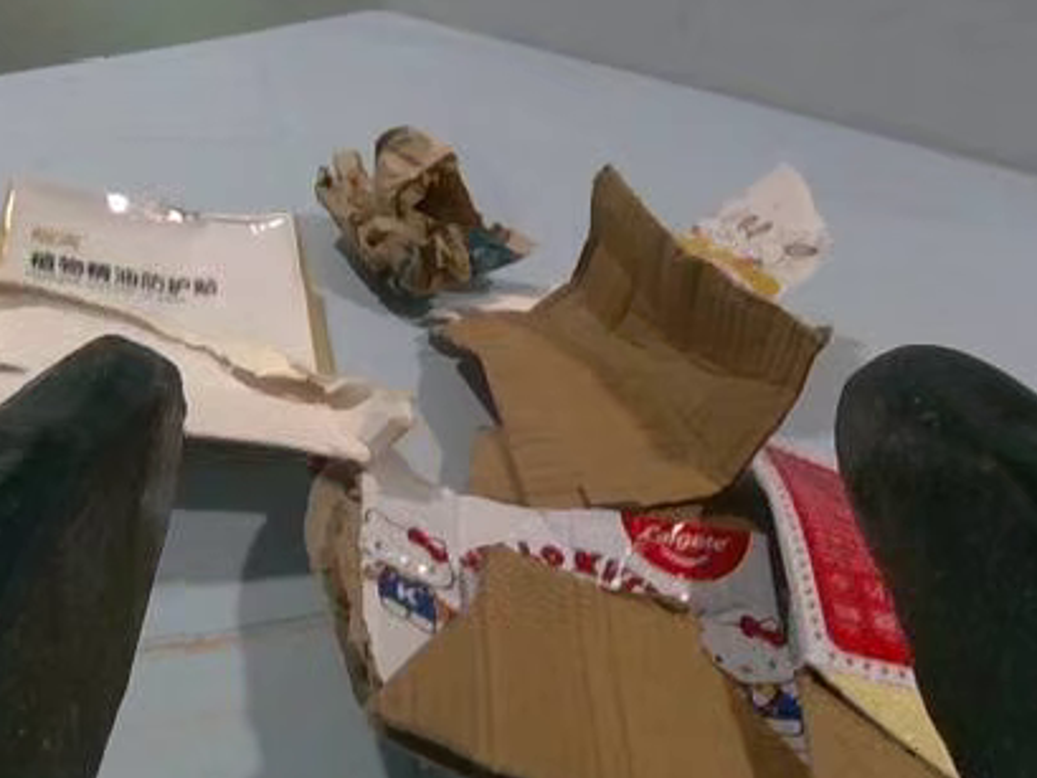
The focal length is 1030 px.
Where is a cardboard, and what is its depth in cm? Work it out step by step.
Location: (645, 381)
Edge pixels: (521, 495), (701, 259)
Apparent span = sqrt((701 - 521)^2 + (495 - 259)^2) = 297 px
Physical span ≈ 8.4 cm
Distance from the camera = focal length * physical span / apparent span = 1030 * 8.4 / 297 = 29.1 cm
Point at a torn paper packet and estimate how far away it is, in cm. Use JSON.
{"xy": [82, 267], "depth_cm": 33.0}
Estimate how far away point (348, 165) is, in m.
0.406
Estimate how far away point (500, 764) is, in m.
0.189
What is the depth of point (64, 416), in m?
0.080
